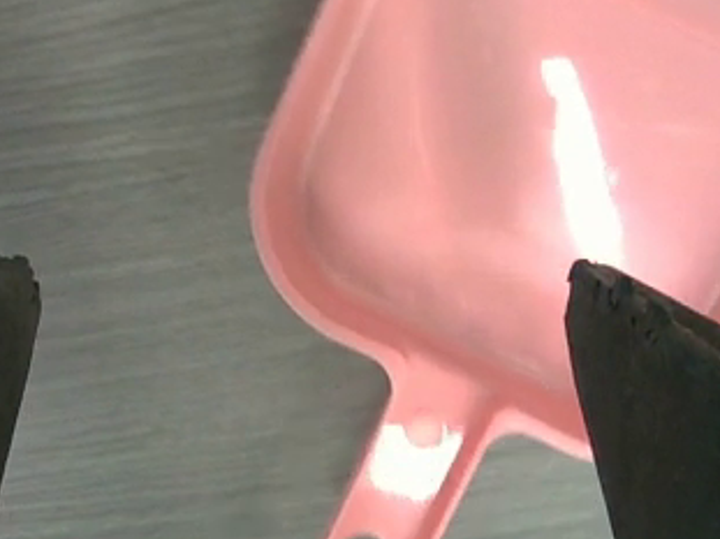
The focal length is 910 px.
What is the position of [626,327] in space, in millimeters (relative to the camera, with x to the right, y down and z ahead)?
(36, 8, 126)

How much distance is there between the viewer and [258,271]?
260 millimetres

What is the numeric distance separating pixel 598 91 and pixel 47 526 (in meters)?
0.207

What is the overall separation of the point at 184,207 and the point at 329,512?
0.099 metres

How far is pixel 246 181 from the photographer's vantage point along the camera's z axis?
255 mm

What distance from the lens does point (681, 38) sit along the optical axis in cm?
23.8

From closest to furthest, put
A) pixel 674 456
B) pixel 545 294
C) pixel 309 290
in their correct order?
pixel 674 456 → pixel 309 290 → pixel 545 294

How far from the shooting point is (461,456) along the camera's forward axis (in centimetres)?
23.3

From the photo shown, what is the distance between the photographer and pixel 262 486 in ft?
0.902

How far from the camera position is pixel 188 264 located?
0.859 feet

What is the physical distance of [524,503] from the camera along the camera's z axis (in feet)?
0.886

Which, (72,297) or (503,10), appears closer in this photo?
(503,10)

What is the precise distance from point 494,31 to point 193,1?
8.3 centimetres

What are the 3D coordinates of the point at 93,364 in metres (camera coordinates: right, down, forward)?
(-0.079, 0.028, 0.270)

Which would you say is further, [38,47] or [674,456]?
[38,47]

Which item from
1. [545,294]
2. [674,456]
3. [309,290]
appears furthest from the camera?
[545,294]

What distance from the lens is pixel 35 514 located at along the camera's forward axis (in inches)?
11.12

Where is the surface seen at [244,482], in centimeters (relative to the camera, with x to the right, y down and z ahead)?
(-3.4, 6.2, 27.5)

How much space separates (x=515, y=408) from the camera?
0.231m

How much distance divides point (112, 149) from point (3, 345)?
0.131 meters

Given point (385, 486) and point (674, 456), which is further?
point (385, 486)

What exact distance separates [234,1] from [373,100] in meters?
0.047

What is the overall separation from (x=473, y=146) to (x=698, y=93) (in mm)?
61
